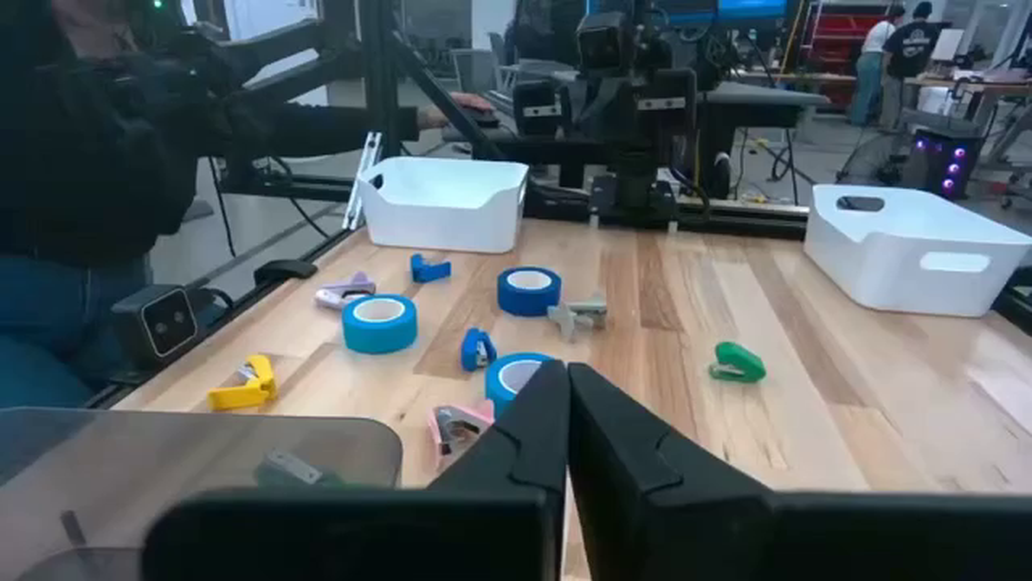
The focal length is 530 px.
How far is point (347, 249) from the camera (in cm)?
63.0
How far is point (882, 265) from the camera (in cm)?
50.4
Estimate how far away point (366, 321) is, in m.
0.426
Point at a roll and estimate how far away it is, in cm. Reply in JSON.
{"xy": [381, 321], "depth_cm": 42.6}
